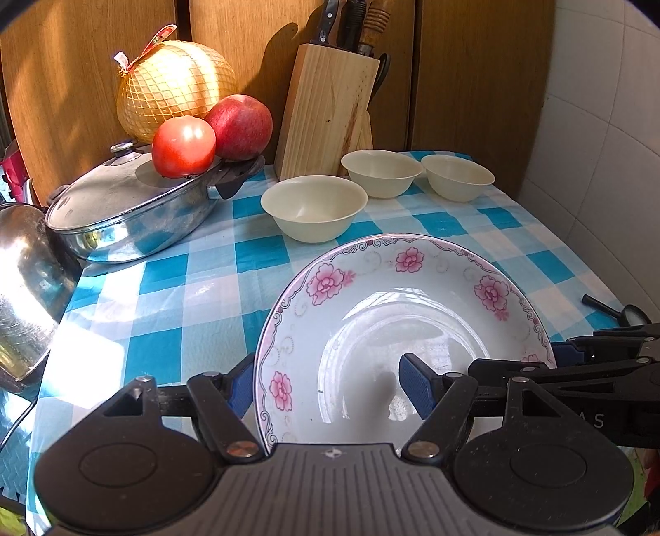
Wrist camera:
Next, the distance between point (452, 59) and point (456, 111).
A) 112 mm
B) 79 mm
A
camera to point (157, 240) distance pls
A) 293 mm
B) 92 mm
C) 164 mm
A
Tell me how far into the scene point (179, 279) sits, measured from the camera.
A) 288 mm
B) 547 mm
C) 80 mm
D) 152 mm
A
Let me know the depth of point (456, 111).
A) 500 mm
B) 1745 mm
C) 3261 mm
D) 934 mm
A
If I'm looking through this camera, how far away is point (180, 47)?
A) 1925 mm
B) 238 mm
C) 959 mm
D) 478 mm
B
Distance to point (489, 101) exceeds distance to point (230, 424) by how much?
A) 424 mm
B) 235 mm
A
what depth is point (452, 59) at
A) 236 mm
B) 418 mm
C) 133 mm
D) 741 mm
B
